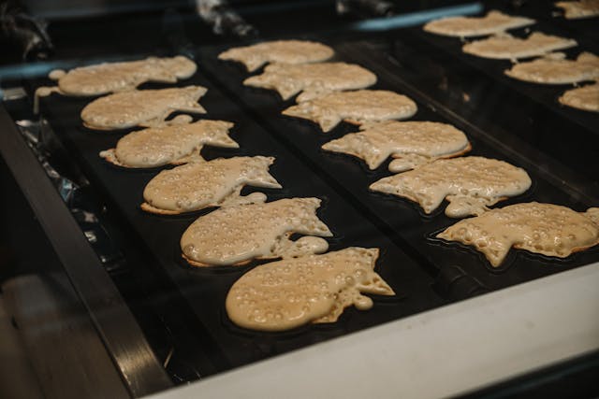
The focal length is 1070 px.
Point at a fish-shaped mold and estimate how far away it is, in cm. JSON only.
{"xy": [306, 290], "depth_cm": 86.3}
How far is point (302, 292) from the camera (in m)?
0.860
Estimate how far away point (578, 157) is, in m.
1.125
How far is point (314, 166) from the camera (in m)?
1.074
